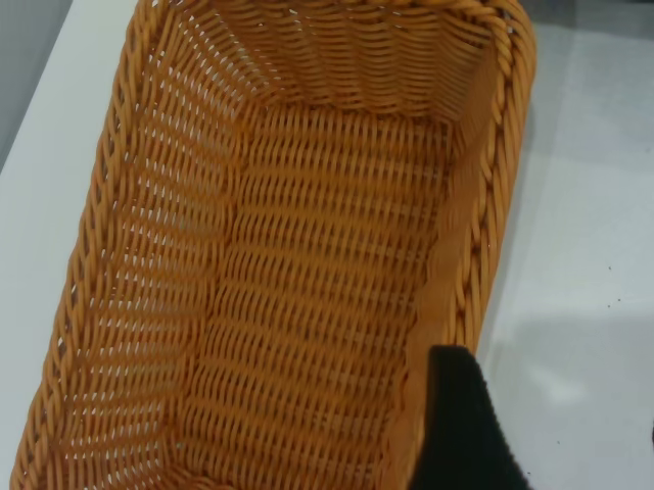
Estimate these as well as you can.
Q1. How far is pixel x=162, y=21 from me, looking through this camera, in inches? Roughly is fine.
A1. 11 in.

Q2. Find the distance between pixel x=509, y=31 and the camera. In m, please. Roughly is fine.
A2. 0.23 m.

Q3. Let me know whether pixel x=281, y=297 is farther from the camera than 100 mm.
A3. Yes.

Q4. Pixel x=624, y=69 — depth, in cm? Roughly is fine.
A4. 29 cm.

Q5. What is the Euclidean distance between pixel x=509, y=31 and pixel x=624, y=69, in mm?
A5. 92 mm.

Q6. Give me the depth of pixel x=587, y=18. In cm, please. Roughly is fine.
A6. 30 cm.

